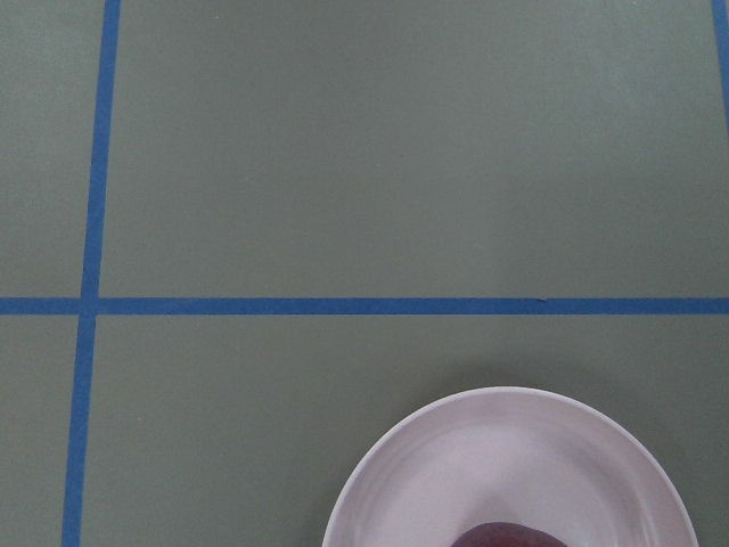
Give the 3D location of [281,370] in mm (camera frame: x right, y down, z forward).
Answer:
(-48, 56, 309)

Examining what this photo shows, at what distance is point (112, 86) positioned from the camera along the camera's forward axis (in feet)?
1.09

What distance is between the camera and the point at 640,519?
0.947ft

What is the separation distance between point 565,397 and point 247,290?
0.19 metres

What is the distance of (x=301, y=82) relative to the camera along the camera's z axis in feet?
1.10

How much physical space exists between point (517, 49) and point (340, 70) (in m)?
0.12

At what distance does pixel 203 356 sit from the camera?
0.31m

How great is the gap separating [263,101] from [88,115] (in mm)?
109

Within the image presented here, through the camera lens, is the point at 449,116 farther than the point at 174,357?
Yes

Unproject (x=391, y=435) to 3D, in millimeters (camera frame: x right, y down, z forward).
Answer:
(14, 84, 278)

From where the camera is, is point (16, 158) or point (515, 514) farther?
point (16, 158)

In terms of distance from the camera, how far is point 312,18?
0.34m

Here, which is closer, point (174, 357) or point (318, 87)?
point (174, 357)

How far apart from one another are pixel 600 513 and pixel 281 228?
0.803ft

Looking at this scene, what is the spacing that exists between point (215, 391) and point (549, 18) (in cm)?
31.8

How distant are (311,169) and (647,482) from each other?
261 mm

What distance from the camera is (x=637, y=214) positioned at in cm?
33.0

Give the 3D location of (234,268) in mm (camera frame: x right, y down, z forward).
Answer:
(-78, -4, 317)

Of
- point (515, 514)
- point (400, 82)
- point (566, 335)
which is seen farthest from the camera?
point (400, 82)

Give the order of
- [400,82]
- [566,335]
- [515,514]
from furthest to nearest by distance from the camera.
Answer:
[400,82] > [566,335] > [515,514]

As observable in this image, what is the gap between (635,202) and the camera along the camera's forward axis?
331 millimetres

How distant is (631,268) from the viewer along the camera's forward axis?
32.5 centimetres

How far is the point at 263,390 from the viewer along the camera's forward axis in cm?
30.7
